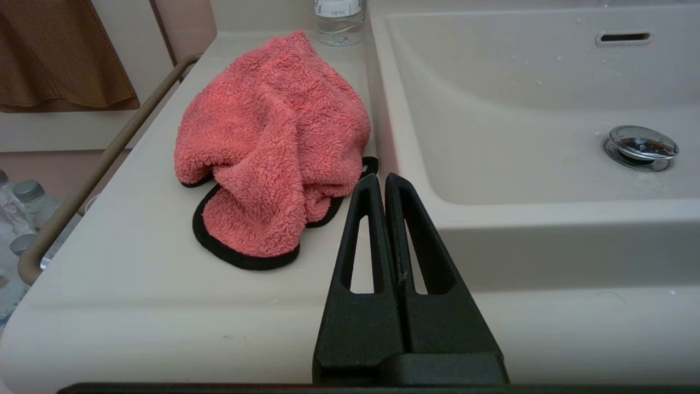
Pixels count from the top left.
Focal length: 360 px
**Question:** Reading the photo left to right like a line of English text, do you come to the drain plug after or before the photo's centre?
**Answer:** After.

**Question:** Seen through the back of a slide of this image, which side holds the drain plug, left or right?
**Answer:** Left.

